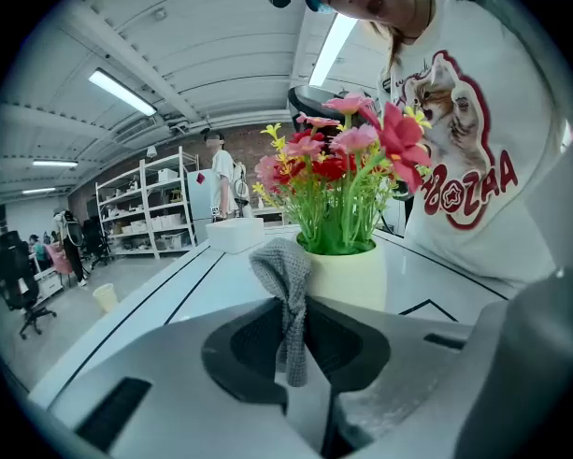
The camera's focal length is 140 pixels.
What's the camera's distance to the pot at (350, 277) in meters?
0.10 m.
Compute the depth of the point at (164, 236) in camera coordinates. Measure in meters.
2.25 m.
distance camera the point at (232, 107)
Measure in meters.
2.31 m.
camera to the point at (206, 124) distance pls
Measure in meters.
2.23 m.
How far away does the point at (301, 166) sit from the point where this was shot in meters?
0.11 m.
